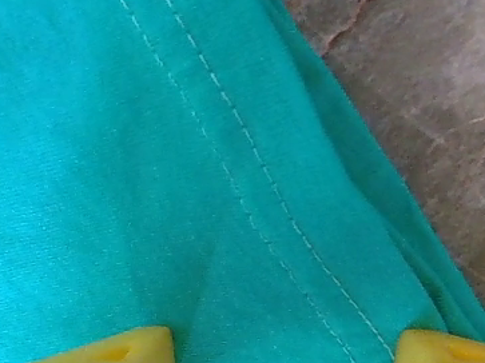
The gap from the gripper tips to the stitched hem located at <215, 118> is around 44 mm.
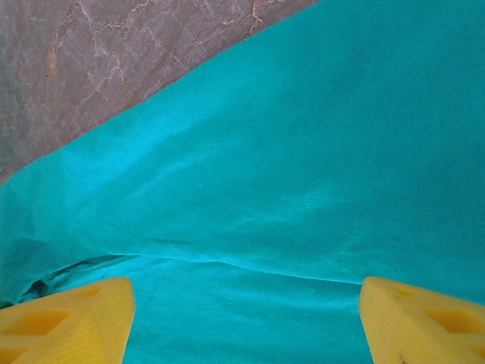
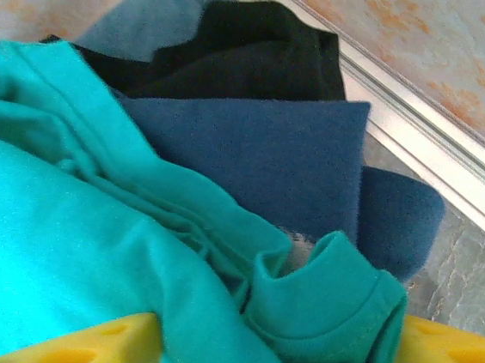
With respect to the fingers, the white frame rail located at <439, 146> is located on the right.
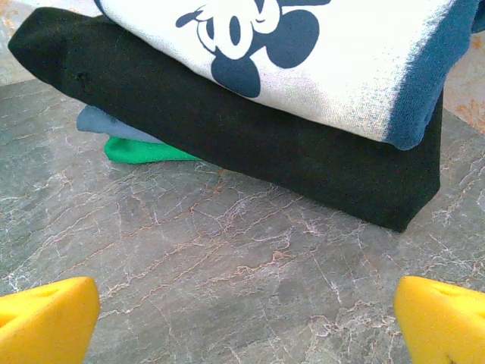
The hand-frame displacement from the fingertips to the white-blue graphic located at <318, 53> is 32 mm right, 65 mm up and 75 mm forward.
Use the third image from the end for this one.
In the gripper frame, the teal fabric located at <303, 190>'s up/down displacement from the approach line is 4 mm up.
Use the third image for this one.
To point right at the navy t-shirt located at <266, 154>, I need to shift 1 mm left and 39 mm up.
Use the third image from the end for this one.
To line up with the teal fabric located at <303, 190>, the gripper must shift right.
